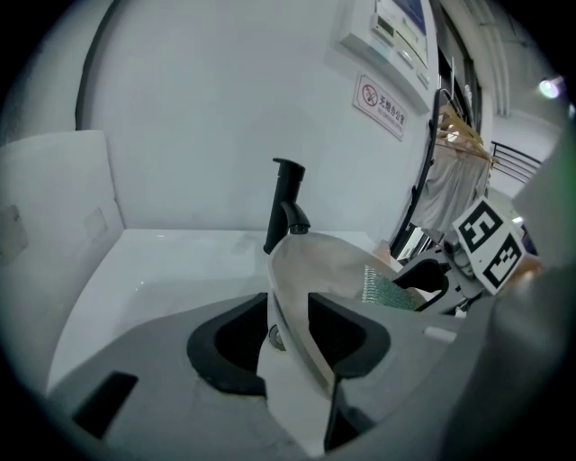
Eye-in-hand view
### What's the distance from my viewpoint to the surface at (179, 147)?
208 mm.

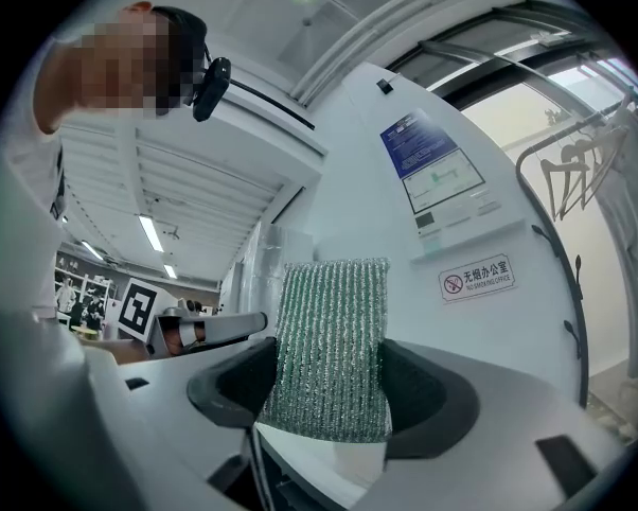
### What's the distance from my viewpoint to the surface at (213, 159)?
1402 mm.

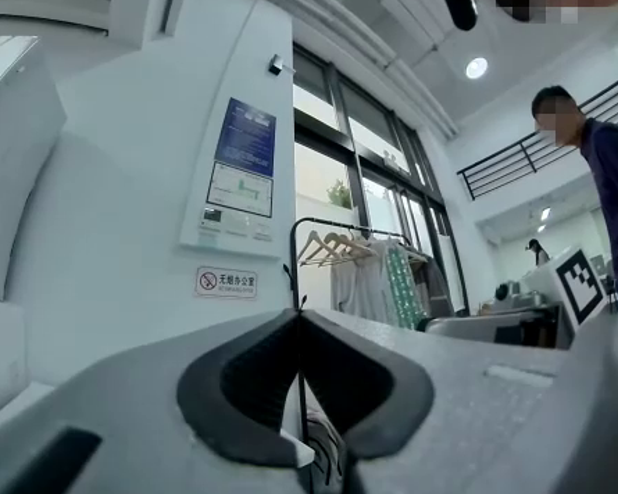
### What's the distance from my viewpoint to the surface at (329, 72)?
2572 mm.

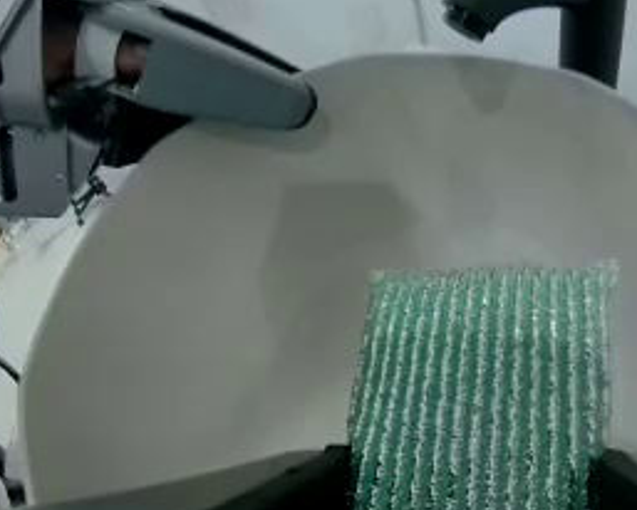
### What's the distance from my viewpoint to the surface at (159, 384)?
206 mm.

